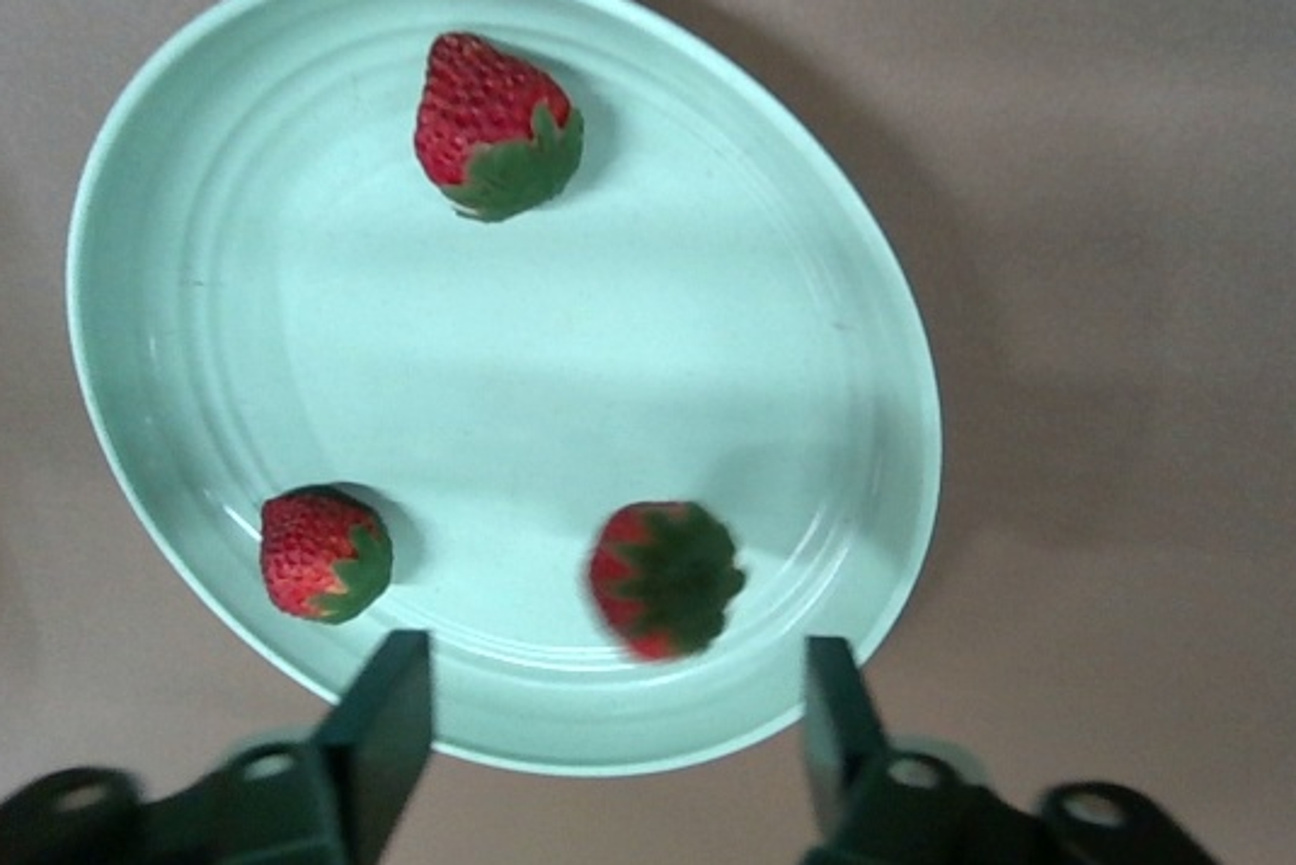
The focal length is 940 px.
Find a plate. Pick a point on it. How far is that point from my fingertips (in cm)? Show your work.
Where the fingertips would meet: pixel (617, 712), depth ≈ 16.4 cm
Plate: pixel (497, 371), depth ≈ 22.4 cm
Ahead = object depth - fingertip depth = 22.4 - 16.4 = 6.0 cm
Right of the fingertips ≈ -3.2 cm
Down from the fingertips ≈ -5.9 cm
Distance = sqrt(ahead^2 + right^2 + down^2) = sqrt(6.0^2 + (-3.2)^2 + (-5.9)^2) = 9.0 cm
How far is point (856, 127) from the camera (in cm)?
18.6
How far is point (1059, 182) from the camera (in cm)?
18.2
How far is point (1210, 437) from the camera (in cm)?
19.7
